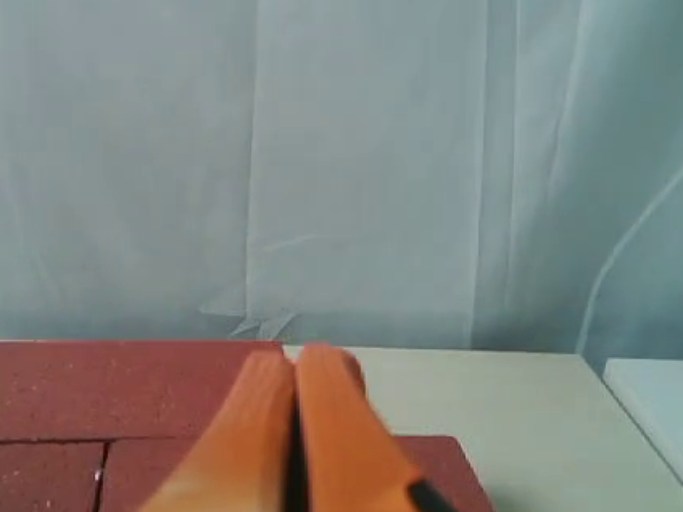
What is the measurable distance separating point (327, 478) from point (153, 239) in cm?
65.3

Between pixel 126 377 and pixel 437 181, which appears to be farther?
pixel 437 181

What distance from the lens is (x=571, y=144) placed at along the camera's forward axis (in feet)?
2.344

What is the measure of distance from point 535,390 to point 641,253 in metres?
0.173

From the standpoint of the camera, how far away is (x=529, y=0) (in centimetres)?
65.4

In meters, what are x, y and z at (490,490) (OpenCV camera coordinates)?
(0.108, 0.170, 0.603)

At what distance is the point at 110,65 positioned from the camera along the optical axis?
0.641 meters

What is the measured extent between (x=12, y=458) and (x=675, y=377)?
561 millimetres

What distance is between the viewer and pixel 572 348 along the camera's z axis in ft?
2.670

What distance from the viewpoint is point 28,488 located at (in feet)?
1.570

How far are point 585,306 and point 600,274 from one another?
3.6 centimetres

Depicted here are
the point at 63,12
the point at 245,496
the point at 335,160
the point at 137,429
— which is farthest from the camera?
the point at 335,160

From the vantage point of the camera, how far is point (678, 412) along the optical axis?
0.694 metres

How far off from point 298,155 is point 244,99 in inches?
2.73

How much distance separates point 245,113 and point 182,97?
55 millimetres

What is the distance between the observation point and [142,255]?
718 mm

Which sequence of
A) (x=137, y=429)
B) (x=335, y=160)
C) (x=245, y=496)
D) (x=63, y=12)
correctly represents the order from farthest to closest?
1. (x=335, y=160)
2. (x=63, y=12)
3. (x=137, y=429)
4. (x=245, y=496)

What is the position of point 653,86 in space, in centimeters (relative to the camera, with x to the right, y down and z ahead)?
(27.0, -14.8, 70.0)

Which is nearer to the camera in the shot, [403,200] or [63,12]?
[63,12]

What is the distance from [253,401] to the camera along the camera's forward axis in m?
0.098

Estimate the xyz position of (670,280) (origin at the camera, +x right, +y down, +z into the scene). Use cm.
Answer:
(31.7, 2.3, 79.2)

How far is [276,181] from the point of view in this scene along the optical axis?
0.701 m
